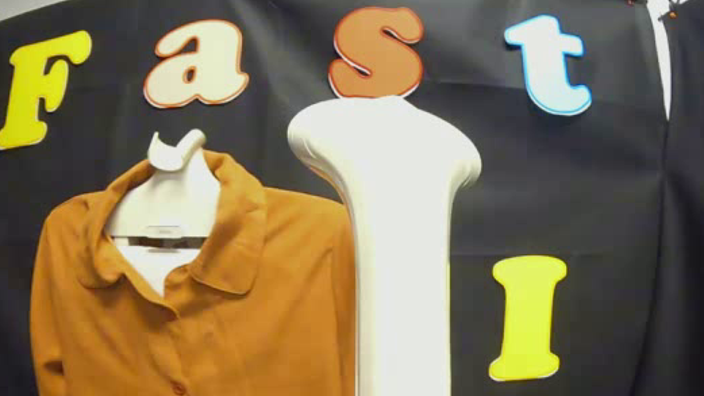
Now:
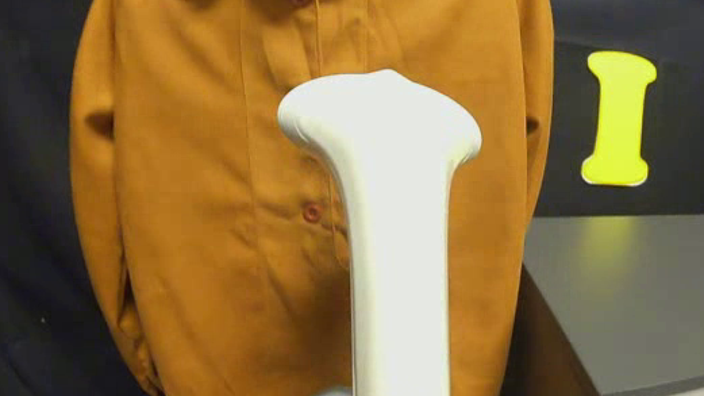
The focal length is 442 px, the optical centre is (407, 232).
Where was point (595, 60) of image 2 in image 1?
[500, 268]
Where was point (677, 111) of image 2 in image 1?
[590, 303]
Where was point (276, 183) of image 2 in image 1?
out of view
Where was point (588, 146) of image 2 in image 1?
[495, 349]
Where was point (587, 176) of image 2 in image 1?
[494, 375]
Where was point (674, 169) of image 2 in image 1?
[588, 360]
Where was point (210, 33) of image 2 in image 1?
[114, 326]
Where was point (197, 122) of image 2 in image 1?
[114, 389]
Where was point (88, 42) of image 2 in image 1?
[36, 307]
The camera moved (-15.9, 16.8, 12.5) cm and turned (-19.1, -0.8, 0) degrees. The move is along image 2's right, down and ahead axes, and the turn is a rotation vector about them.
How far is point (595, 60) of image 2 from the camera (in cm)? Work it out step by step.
In image 1: (500, 268)
Lens distortion: too large to triangulate
Depth by eye ≈ 73.6 cm
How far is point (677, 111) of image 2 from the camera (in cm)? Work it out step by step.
In image 1: (590, 303)
Lens distortion: too large to triangulate
Depth by eye ≈ 78.7 cm
